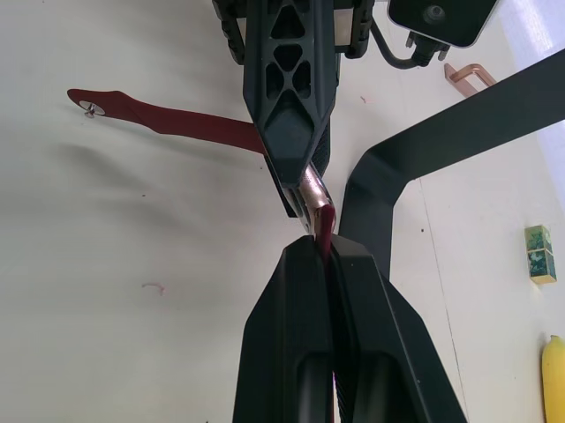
**In this image, which is closer: pixel (206, 217) or pixel (439, 260)?
a. pixel (206, 217) b. pixel (439, 260)**
a. pixel (206, 217)

**Next, the distance between pixel (315, 263) and pixel (184, 163).
a. 0.26m b. 0.13m**
b. 0.13m

**From the camera, how far is pixel (315, 263)?
a. 0.04m b. 0.08m**
b. 0.08m

**Could you estimate how far pixel (422, 332) is from the camera?
a. 0.11m b. 0.06m c. 0.18m**
b. 0.06m

